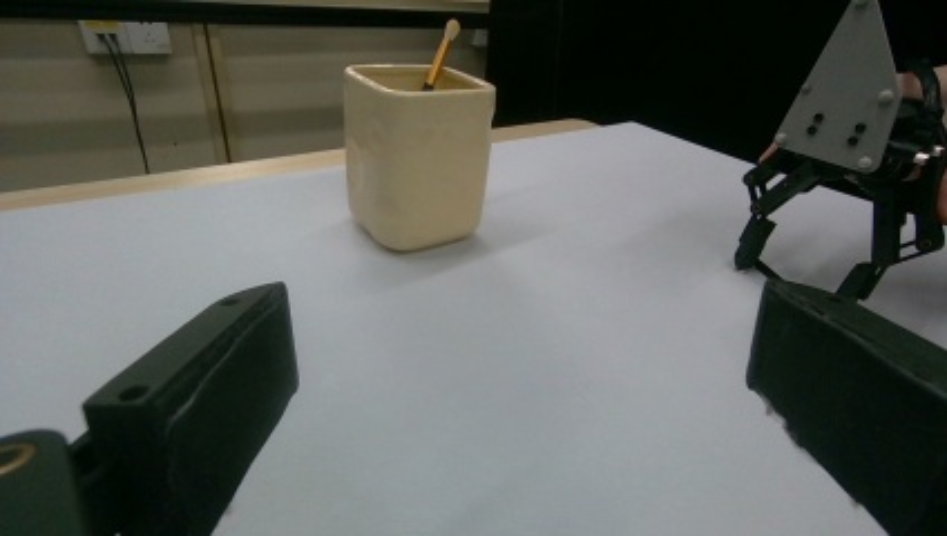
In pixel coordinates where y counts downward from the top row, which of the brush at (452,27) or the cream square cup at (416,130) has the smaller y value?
The brush
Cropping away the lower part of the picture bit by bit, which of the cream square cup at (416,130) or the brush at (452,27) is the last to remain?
The brush
